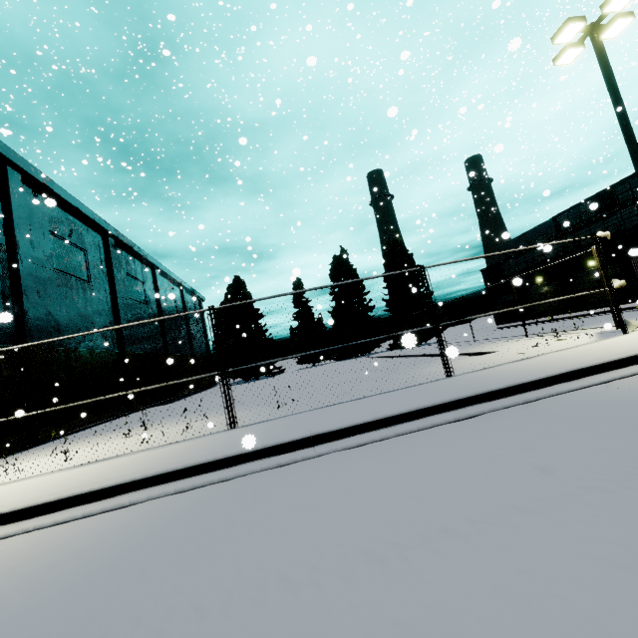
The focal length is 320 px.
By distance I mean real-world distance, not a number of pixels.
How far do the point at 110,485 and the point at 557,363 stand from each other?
8.88 m

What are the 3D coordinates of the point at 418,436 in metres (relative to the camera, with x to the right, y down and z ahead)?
(1.55, 1.83, 4.98)

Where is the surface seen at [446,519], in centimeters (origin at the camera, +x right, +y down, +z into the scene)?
(106, 167, 265)

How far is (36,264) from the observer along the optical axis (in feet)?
62.0

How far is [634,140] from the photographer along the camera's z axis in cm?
993

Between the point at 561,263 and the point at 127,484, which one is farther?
the point at 561,263

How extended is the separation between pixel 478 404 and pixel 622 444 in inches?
97.5

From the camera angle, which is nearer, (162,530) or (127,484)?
(162,530)

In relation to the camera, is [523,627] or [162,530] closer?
[523,627]

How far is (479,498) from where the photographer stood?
2863 mm

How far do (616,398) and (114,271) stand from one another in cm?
3174

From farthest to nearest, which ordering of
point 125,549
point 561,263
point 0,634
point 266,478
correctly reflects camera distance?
point 561,263 → point 266,478 → point 125,549 → point 0,634

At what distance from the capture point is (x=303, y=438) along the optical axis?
5383 millimetres

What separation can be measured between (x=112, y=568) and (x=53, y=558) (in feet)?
3.67

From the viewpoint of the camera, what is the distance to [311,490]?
3811 millimetres

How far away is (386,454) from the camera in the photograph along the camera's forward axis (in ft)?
14.7

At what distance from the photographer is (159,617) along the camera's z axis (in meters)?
2.25

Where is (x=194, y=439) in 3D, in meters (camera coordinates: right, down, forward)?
(-2.87, 2.78, 7.38)

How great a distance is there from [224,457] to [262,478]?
977 millimetres

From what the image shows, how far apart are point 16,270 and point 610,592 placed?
23468 mm

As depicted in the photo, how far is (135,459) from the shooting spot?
660 centimetres

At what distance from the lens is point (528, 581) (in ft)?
6.20

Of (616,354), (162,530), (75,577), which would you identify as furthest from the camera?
(616,354)
